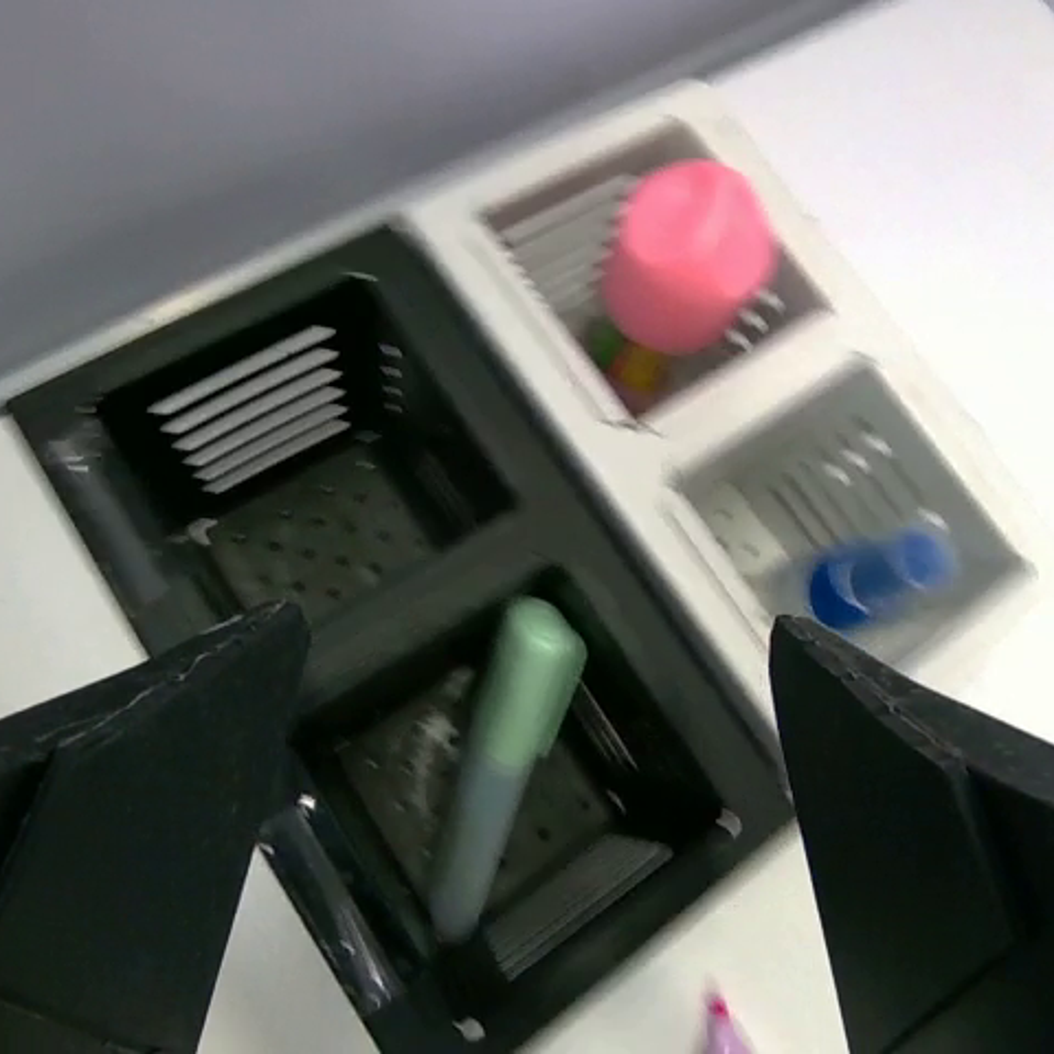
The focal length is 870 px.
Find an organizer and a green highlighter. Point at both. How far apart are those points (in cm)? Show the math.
Organizer: at (319, 444), depth ≈ 30.1 cm
Green highlighter: at (539, 653), depth ≈ 21.8 cm
Offset across the image ≈ 10.0 cm
Depth offset = 30.1 - 21.8 = 8.3 cm
Total distance = sqrt(offset across the image^2 + depth offset^2) = sqrt(10.0^2 + 8.3^2) = 13.0 cm
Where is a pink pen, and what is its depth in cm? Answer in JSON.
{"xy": [721, 1015], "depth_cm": 30.6}
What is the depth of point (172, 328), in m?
0.213
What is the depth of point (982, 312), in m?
0.430
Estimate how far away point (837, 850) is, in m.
0.113
